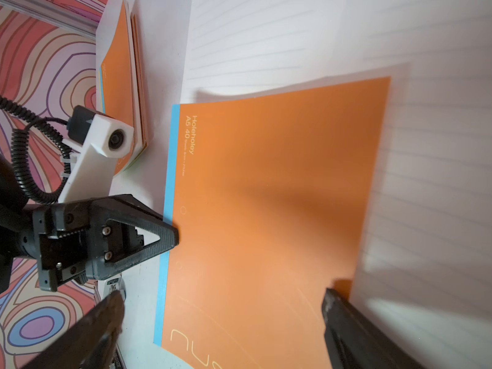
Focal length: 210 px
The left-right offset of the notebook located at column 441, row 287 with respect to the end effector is 8 centimetres right.
